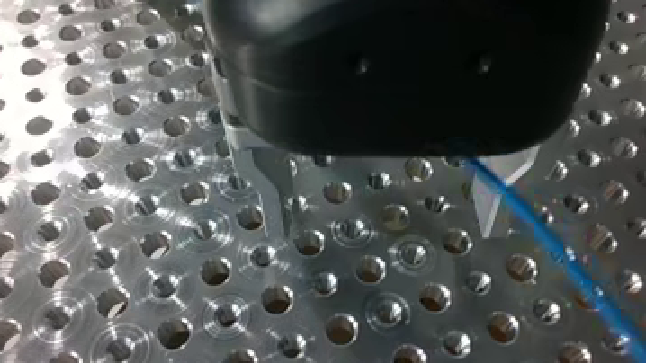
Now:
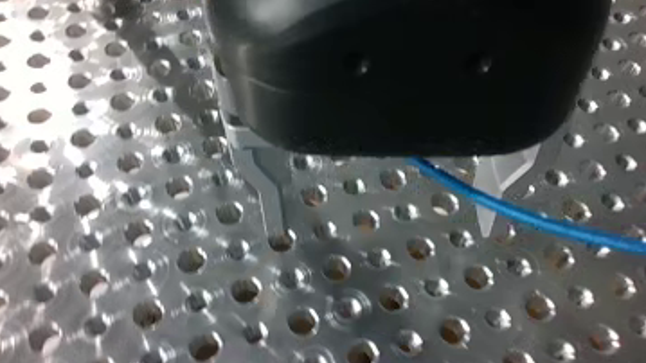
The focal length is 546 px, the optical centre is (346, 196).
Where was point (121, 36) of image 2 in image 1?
[150, 6]
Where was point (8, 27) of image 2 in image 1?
[34, 2]
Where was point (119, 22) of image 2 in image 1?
out of view
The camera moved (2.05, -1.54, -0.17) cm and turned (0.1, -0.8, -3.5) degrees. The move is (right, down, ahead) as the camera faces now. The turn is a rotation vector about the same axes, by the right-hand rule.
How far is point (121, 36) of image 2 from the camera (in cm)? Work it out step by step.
Match in image 1: (150, 6)
Lens distortion: small
With the camera's turn undone = (150, 6) rotated by (-0.1, 0.8, 3.5) degrees = (171, -3)
Shift in x = 171 - 121 = 50 px
Pixels from centre = 171 - 346 = -175 px
Depth = (focal length × move right - pixels from centre × move ahead) / shift = (546 × 2.05 - (-175) × (-0.17)) / 50 = (1119.3 - 29.75) / 50 = 1089.55 / 50 = 21.8 cm
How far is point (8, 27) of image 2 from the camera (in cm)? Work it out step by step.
Match in image 1: (34, 2)
Lens distortion: small
With the camera's turn undone = (34, 2) rotated by (-0.1, 0.8, 3.5) degrees = (56, -14)
Shift in x = 56 - 8 = 48 px
Pixels from centre = 56 - 346 = -290 px
Depth = (focal length × move right - pixels from centre × move ahead) / shift = (546 × 2.05 - (-290) × (-0.17)) / 48 = (1119.3 - 49.3) / 48 = 1070 / 48 = 22.3 cm
